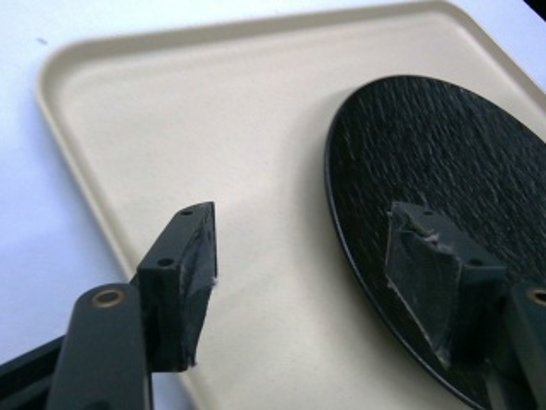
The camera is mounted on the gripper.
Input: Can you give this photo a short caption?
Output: Gripper over a black disc on a cream tray
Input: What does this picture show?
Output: A robot gripper's two black fingers are over a cream tray that has a round, black, textured disc on it, all on a pale surface.
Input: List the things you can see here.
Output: Cream tray, black round disc, black gripper fingers, pale surface
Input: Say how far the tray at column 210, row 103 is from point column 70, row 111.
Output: 0.071 m
